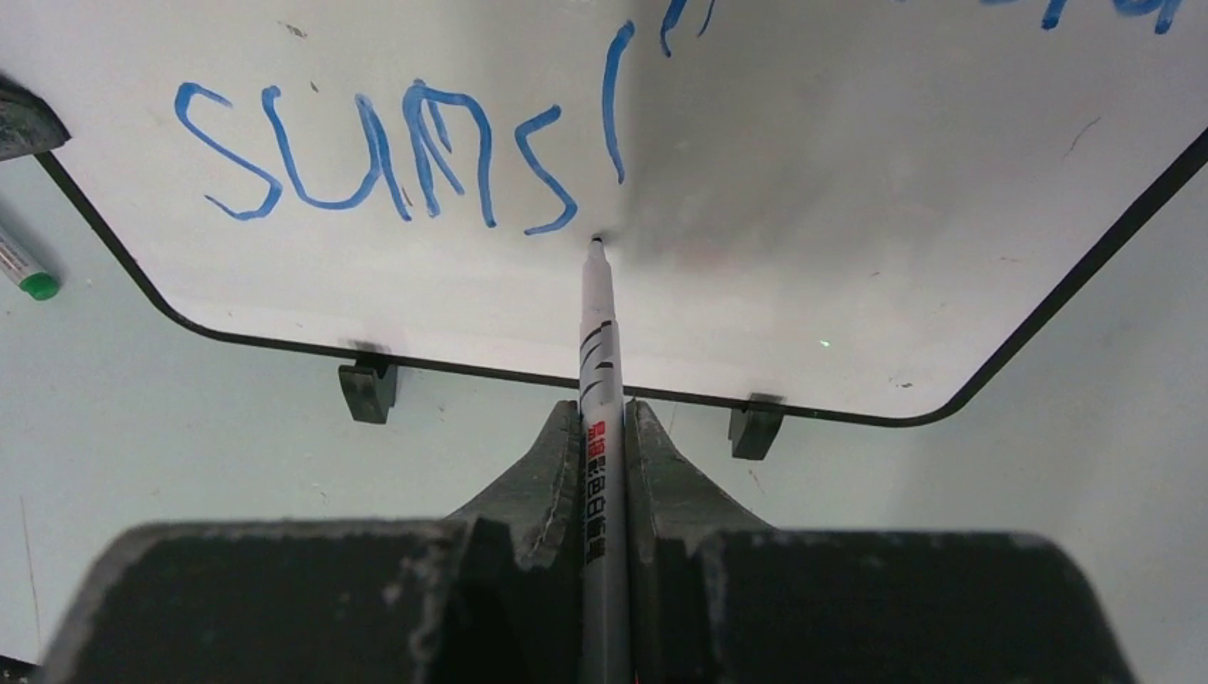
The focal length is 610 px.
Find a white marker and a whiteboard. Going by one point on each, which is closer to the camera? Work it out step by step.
White marker: pixel (601, 398), depth: about 12.7 cm
Whiteboard: pixel (854, 167), depth: about 15.6 cm
Comparison: 12.7 < 15.6
Closer: white marker
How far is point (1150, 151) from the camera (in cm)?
14.4
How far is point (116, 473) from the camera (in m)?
0.27
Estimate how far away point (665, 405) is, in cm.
26.3
